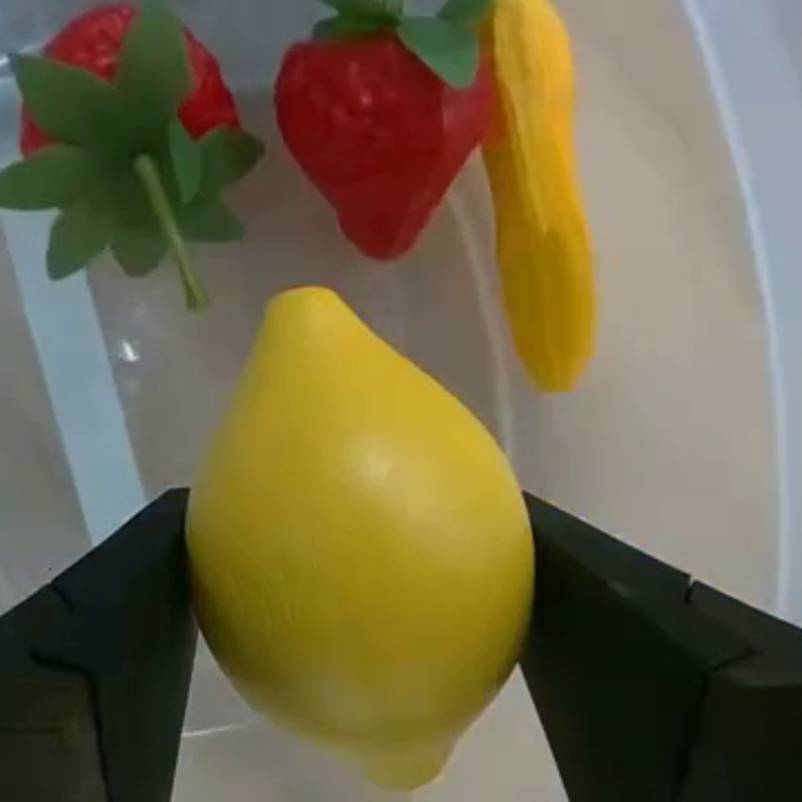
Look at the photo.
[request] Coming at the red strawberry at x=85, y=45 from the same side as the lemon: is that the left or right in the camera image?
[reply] Right
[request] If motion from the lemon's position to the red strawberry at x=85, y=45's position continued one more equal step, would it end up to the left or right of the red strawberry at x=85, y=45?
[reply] Left
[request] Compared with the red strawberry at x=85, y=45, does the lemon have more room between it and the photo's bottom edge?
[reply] No
